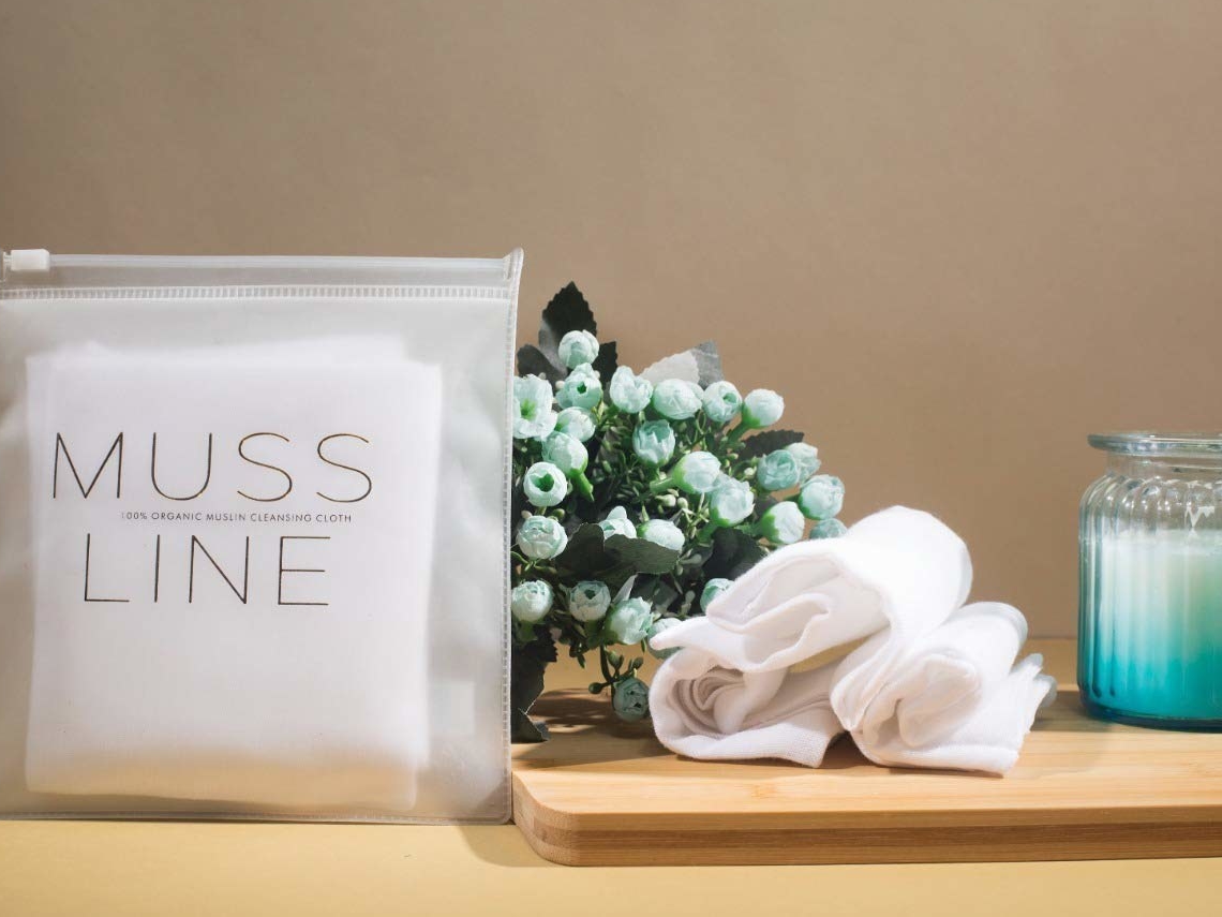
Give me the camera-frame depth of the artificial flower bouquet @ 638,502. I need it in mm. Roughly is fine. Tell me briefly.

Maybe 856 mm.

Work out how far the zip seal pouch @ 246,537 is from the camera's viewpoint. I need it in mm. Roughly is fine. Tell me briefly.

The zip seal pouch @ 246,537 sits about 734 mm away.

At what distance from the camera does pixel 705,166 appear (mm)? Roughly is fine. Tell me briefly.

Roughly 1098 mm.

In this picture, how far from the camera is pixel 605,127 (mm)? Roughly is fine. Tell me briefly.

1094 mm.

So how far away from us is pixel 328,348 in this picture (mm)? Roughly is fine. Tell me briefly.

That's 748 mm.

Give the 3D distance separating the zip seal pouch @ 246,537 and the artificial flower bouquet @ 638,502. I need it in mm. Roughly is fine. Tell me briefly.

They're about 182 mm apart.

